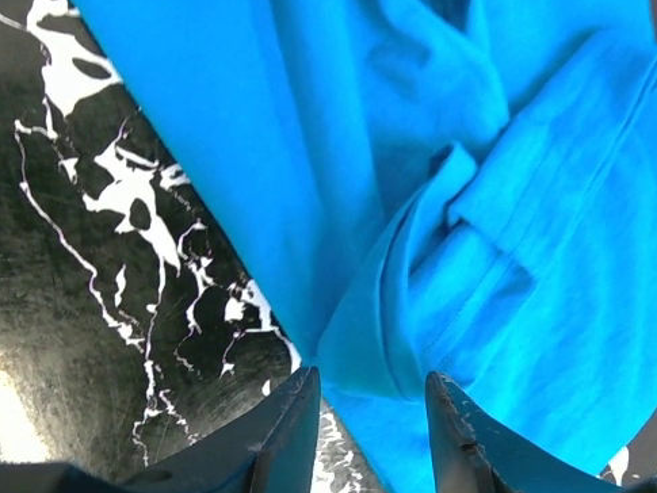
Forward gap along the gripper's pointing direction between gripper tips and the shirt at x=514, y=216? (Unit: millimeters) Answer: 57 mm forward.
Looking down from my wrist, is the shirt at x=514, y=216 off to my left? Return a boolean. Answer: false
